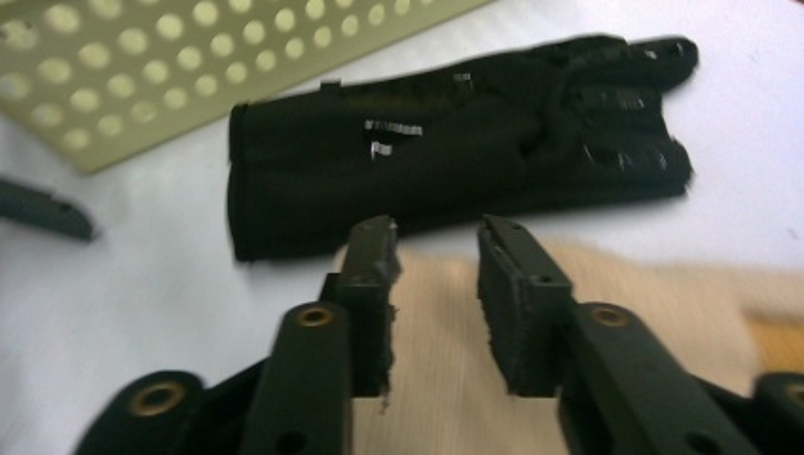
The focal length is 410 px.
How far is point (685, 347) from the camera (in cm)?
11.7
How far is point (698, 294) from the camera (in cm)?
13.3
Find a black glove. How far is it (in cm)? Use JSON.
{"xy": [526, 129], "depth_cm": 17.9}
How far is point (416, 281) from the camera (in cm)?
14.5
